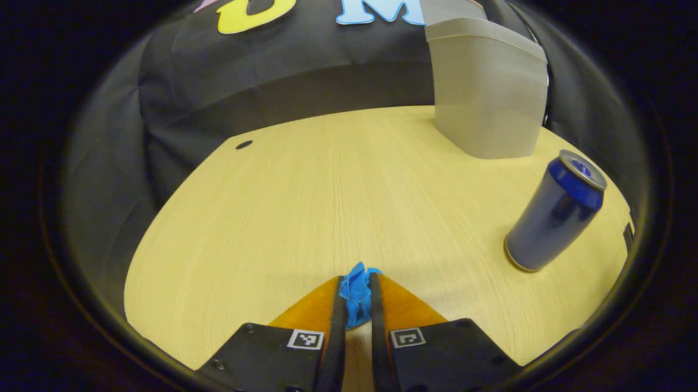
Less than 0.2 m from the camera: is that where the desk located at column 331, row 184 is?
1) Yes
2) No
2

Can you tell if the crumpled paper located at column 356, row 292 is closer to the camera than the spot at column 346, row 209?
1) Yes
2) No
1

0.8 m: is the spot at column 296, row 158 farther than that from the camera?
1) Yes
2) No
2

